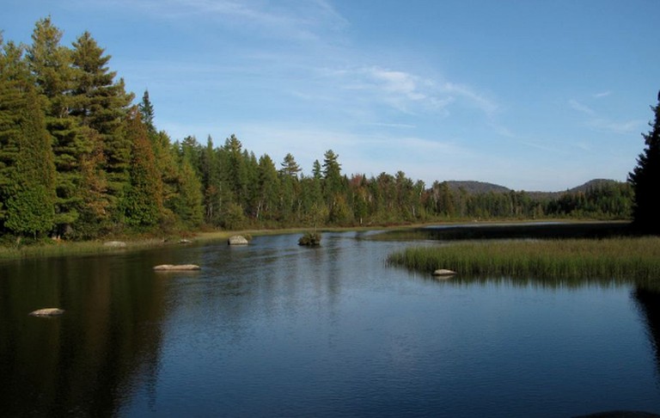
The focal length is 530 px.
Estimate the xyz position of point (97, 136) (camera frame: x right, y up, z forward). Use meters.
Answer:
(-24.97, 7.80, 56.75)

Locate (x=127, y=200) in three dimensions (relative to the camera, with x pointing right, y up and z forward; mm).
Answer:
(-23258, 938, 60719)

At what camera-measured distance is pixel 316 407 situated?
36.5ft

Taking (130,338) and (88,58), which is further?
(88,58)

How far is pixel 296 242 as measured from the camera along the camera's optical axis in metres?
66.8

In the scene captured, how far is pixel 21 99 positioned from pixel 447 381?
4676 centimetres

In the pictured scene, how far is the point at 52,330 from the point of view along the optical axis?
59.2 ft

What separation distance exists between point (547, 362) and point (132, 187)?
182ft

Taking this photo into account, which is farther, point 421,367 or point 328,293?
point 328,293

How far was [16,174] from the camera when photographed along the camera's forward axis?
4484cm

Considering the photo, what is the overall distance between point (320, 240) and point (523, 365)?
5660cm

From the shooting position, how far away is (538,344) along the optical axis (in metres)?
16.0

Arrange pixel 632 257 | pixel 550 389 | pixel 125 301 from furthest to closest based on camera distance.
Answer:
pixel 632 257
pixel 125 301
pixel 550 389

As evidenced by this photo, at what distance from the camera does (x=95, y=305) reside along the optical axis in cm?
2250

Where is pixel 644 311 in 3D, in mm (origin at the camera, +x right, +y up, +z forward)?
(11880, -3884, 19984)

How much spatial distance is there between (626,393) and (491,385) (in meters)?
2.90

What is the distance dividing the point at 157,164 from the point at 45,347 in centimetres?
5590

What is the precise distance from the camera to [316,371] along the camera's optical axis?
1348 centimetres

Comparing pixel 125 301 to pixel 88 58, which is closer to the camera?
pixel 125 301

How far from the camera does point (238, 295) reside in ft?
82.3

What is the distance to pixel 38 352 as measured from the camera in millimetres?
15477

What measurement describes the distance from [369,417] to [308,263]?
94.5 ft

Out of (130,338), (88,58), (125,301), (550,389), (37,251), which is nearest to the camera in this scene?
(550,389)
